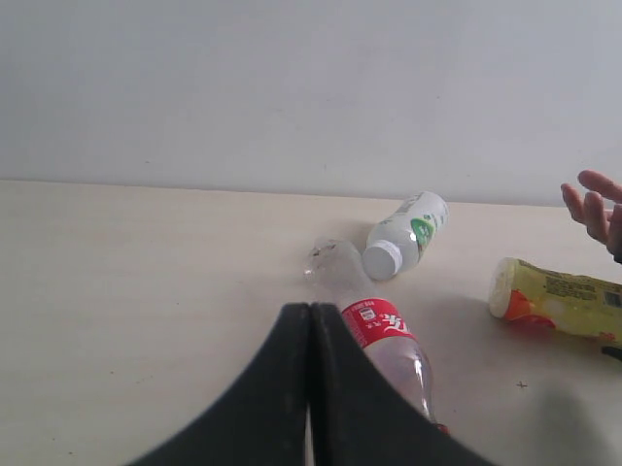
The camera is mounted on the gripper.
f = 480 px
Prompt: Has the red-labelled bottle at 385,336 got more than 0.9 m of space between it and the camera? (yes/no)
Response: No

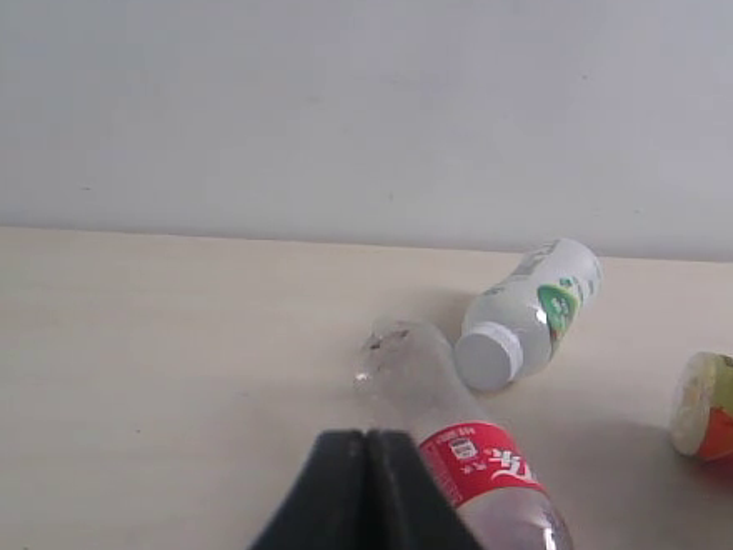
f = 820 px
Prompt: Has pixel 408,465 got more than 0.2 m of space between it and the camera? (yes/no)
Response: No

